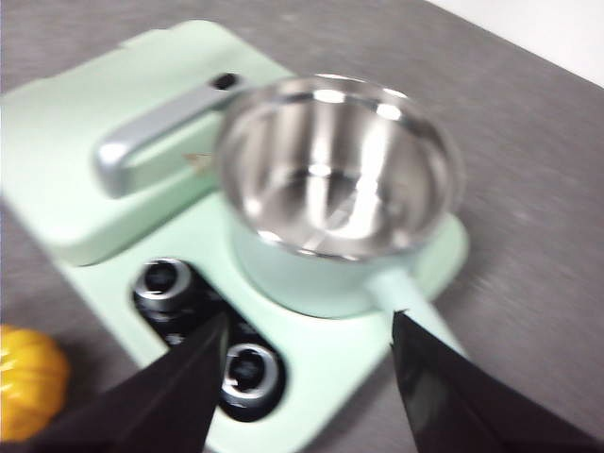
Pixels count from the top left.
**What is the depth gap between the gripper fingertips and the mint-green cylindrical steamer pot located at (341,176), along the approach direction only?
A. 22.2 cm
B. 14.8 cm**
A. 22.2 cm

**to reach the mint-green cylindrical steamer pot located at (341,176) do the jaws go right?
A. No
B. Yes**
B. Yes

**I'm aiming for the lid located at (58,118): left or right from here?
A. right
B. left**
B. left

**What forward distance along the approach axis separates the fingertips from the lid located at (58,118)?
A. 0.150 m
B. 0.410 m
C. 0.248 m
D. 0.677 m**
C. 0.248 m

